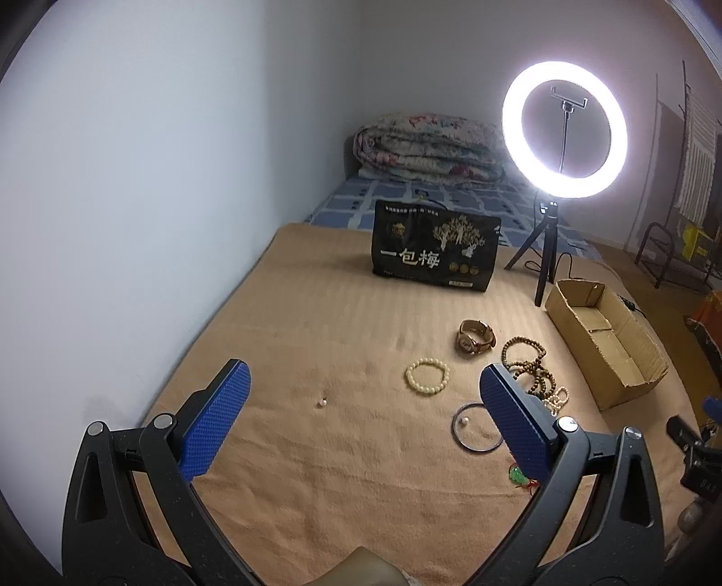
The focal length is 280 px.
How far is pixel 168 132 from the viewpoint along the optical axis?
0.28 m

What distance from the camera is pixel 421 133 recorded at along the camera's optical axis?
104.7 cm

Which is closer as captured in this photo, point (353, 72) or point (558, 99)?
point (558, 99)

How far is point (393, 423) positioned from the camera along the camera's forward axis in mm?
300

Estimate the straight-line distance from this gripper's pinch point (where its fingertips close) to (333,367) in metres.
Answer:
0.25

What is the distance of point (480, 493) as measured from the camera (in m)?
0.22

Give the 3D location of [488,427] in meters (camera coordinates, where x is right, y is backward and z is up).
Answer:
(0.155, -0.285, -0.175)

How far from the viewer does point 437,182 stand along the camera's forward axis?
1.18 meters

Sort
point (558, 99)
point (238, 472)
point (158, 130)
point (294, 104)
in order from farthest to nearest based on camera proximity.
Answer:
point (294, 104) → point (558, 99) → point (158, 130) → point (238, 472)

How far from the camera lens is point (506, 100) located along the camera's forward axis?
1.132 ft

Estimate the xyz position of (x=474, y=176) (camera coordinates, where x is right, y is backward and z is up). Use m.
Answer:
(0.517, -1.132, 0.499)

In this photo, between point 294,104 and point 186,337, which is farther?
point 294,104

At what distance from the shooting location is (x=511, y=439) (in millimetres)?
75

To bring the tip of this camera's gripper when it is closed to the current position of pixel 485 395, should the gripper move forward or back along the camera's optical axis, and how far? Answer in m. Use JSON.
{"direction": "back", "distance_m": 0.030}

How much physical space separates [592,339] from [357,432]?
361 millimetres

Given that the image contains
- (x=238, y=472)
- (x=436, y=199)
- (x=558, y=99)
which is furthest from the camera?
(x=436, y=199)

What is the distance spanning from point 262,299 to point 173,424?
0.44 metres

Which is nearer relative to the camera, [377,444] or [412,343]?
[377,444]

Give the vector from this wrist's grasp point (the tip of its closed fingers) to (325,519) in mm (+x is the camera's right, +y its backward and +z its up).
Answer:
(-36, -75, -202)

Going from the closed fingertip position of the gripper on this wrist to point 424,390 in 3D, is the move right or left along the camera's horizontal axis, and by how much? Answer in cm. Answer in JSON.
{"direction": "right", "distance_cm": 8.1}

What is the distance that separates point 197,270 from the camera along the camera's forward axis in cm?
40.6

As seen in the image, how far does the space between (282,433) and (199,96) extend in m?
0.50

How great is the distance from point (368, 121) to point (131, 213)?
109.0 centimetres

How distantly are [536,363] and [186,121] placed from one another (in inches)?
25.05

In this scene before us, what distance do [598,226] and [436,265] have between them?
1.92 meters

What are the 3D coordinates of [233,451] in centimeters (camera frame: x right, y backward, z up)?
(-15.0, -25.8, -19.5)

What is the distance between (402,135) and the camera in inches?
42.12
